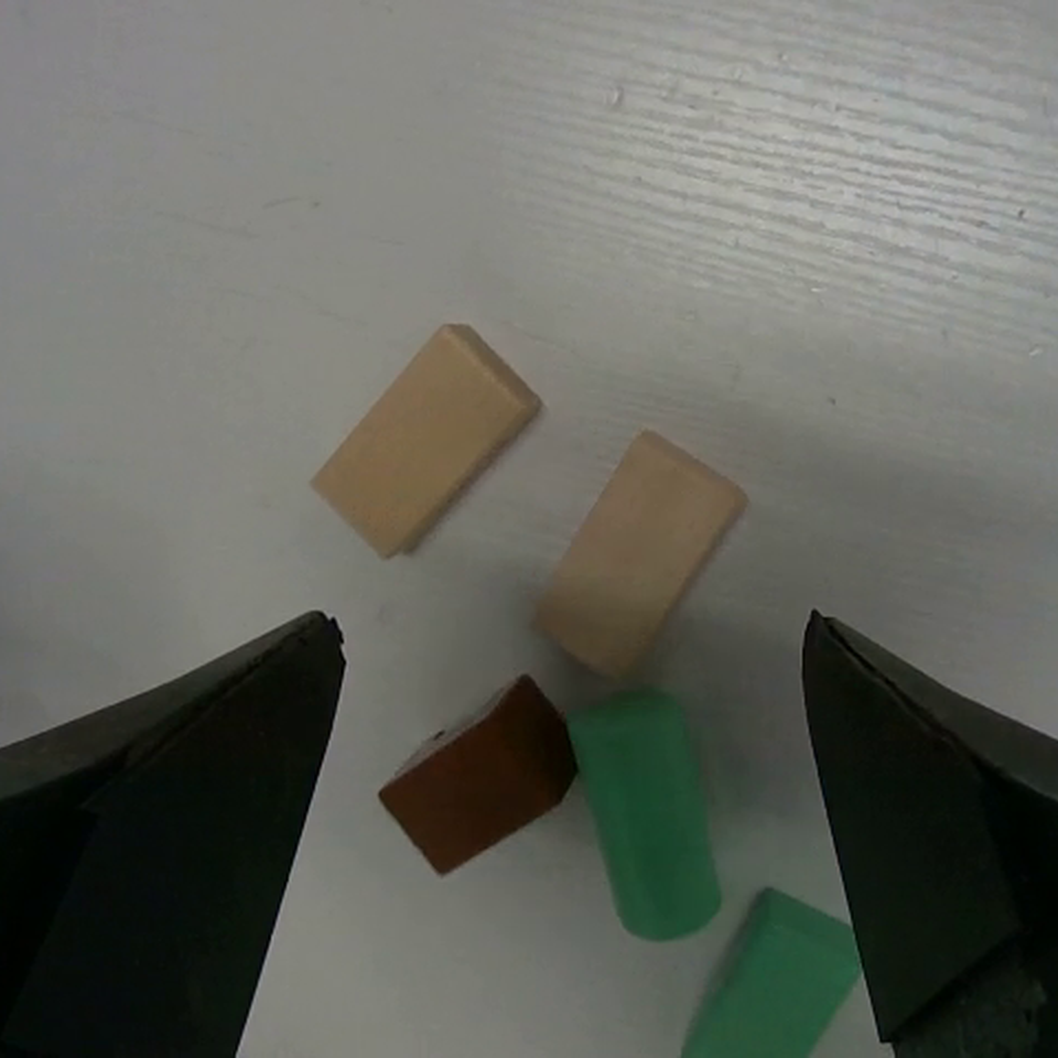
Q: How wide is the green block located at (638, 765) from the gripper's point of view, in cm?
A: 2.9 centimetres
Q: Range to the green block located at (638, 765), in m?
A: 0.219 metres
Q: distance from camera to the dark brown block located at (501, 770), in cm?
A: 22.3 centimetres
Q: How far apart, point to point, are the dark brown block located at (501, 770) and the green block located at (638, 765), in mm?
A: 36 millimetres
